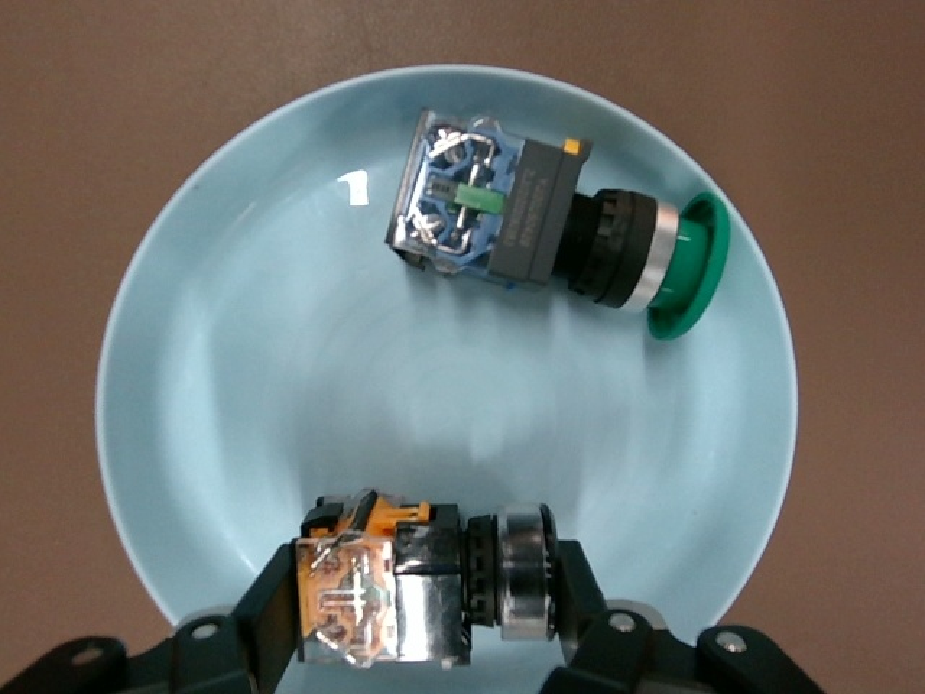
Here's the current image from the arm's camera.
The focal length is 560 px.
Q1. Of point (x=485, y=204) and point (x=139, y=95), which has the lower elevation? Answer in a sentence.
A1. Point (x=139, y=95) is lower.

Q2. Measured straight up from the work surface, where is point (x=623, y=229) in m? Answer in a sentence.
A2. It's 0.029 metres up.

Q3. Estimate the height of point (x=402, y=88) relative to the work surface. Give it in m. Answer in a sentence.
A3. It's 0.018 metres up.

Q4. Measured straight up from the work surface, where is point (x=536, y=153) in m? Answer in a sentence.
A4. Its height is 0.031 metres.

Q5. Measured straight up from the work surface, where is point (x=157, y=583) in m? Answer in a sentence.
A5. It's 0.021 metres up.

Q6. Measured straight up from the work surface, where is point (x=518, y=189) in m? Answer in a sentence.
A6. Its height is 0.031 metres.

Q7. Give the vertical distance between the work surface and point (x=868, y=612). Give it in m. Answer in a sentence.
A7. It's 0.000 metres up.

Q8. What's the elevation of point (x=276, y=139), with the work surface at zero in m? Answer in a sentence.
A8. Its height is 0.016 metres.

